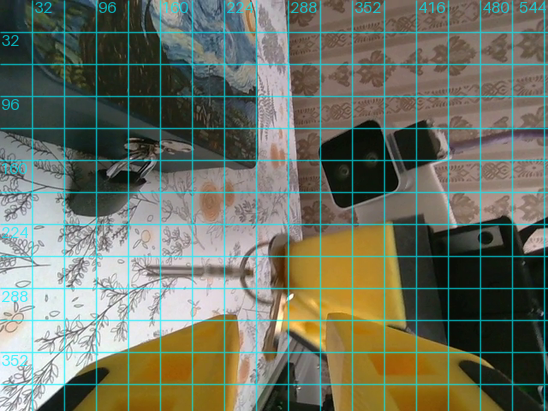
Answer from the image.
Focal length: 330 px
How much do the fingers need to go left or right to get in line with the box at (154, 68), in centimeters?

5.3 cm to the left

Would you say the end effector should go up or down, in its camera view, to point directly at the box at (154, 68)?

Up

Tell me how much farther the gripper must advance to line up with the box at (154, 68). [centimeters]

Approximately 7.9 cm

